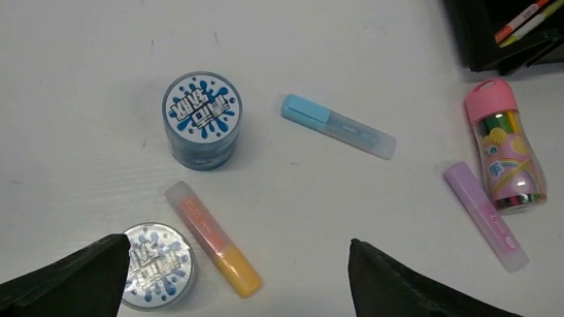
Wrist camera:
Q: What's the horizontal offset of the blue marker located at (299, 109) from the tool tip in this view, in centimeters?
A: right by 4.9 cm
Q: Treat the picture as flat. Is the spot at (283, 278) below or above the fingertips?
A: below
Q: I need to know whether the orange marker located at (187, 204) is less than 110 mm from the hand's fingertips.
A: no
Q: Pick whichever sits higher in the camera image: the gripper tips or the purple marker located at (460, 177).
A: the purple marker located at (460, 177)
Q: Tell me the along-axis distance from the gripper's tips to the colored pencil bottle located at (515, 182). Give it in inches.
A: approximately 6.7 in
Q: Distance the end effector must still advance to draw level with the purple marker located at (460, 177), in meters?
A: approximately 0.188 m
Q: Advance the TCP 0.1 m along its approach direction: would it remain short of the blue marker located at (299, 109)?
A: yes
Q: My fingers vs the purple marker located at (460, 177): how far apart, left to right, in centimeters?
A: right by 20.7 cm
